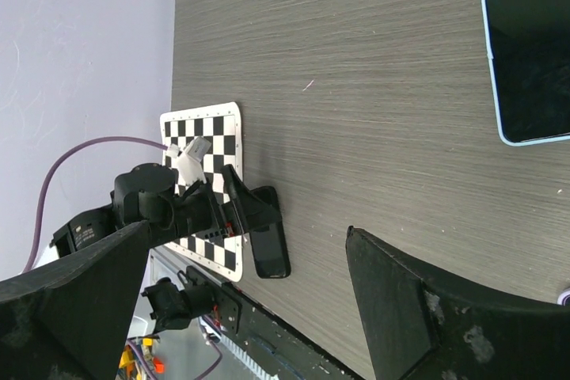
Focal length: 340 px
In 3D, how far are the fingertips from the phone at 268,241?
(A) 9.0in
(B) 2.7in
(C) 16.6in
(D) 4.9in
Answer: (C) 16.6in
